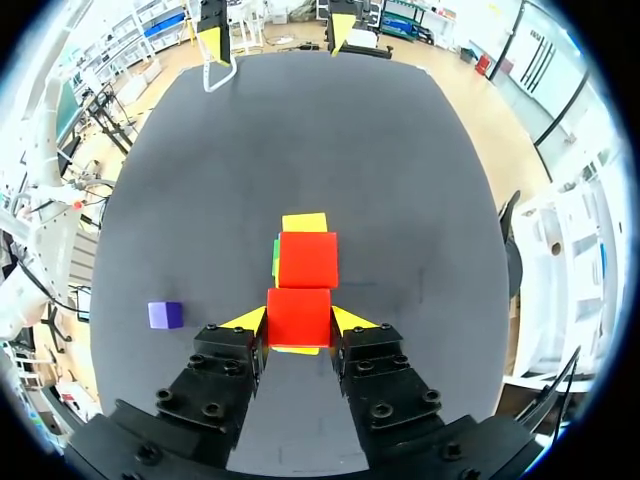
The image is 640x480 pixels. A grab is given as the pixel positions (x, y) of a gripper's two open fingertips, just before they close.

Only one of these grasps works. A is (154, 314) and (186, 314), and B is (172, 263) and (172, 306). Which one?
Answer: A

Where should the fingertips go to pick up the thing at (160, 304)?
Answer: [[176, 293], [176, 336]]

